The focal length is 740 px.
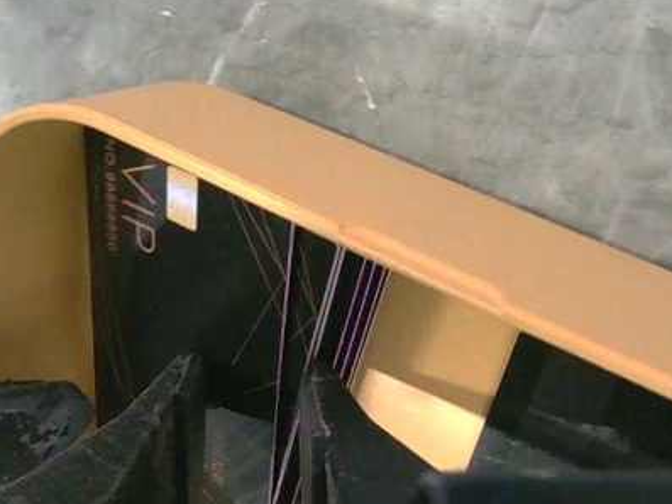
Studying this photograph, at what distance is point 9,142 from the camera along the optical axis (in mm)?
137

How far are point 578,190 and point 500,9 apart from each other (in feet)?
0.111

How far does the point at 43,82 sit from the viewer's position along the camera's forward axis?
0.598ft

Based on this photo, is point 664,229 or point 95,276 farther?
point 95,276

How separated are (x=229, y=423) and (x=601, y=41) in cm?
10.2

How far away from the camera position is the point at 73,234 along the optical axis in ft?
0.532

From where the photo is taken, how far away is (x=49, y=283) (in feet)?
0.538

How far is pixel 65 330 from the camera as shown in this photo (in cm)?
17.2

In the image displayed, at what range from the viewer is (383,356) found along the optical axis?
15.5cm

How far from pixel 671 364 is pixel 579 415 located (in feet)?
0.130

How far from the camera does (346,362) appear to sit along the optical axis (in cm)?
14.8

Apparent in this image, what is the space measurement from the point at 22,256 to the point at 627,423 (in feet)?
0.407

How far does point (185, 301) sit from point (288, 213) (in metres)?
0.053

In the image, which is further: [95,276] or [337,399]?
[95,276]

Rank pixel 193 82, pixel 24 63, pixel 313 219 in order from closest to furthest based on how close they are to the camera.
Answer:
1. pixel 313 219
2. pixel 193 82
3. pixel 24 63

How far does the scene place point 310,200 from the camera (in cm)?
10.7

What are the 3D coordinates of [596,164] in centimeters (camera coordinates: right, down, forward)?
(4.4, -1.5, 12.9)

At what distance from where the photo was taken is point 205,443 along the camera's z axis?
0.527ft

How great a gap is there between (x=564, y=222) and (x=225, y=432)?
0.081 metres

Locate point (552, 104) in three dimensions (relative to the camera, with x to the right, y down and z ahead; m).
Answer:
(0.037, -0.025, 0.129)

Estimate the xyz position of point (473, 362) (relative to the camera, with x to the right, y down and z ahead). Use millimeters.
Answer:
(26, 22, 145)

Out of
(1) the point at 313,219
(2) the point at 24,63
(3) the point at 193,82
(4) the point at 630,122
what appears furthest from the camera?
(2) the point at 24,63
